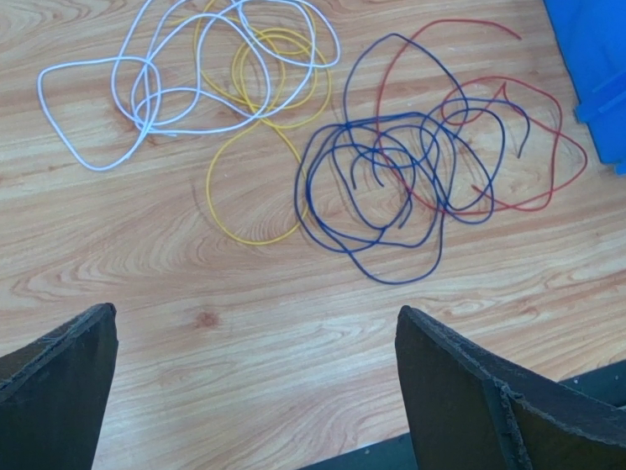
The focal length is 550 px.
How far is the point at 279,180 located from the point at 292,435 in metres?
0.190

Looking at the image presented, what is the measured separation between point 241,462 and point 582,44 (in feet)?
1.499

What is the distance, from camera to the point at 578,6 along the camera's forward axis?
0.510 meters

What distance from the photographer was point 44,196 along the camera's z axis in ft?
1.234

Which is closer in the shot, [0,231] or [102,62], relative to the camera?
[0,231]

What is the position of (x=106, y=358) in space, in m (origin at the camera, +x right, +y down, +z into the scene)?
(-0.052, 0.031, 0.133)

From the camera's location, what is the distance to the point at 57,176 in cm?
38.2

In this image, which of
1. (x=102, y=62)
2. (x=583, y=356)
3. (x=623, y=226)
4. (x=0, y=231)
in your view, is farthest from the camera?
(x=623, y=226)

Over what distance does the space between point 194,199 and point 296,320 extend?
0.387 ft

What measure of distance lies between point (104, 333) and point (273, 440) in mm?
272

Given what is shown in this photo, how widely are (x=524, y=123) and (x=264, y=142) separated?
0.779 feet

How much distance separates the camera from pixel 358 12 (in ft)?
1.611

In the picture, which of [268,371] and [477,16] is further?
[477,16]

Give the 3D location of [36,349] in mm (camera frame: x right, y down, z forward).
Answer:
(-55, 23, 103)

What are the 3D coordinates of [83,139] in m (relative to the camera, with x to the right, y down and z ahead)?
(-0.172, -0.071, 0.395)

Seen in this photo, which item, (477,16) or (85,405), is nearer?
(85,405)

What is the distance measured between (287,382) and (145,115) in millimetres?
227

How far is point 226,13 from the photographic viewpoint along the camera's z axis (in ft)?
1.496

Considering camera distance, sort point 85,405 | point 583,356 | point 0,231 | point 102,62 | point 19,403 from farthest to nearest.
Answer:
point 583,356 > point 102,62 > point 0,231 > point 85,405 > point 19,403

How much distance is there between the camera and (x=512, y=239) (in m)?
0.468

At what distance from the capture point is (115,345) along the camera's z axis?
0.463 feet

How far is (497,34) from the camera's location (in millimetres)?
525

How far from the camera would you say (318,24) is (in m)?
0.477
